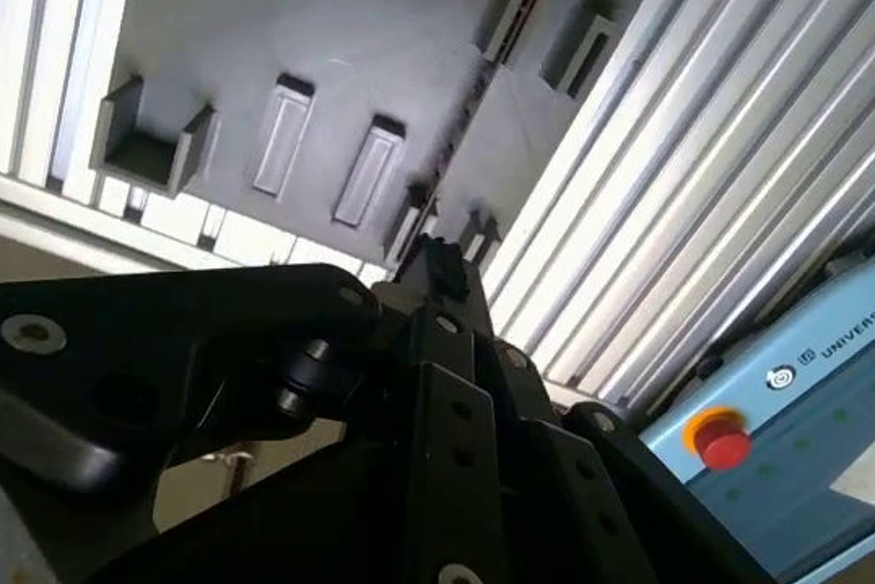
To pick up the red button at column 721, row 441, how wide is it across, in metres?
0.027 m
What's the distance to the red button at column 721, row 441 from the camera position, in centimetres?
36.2 cm
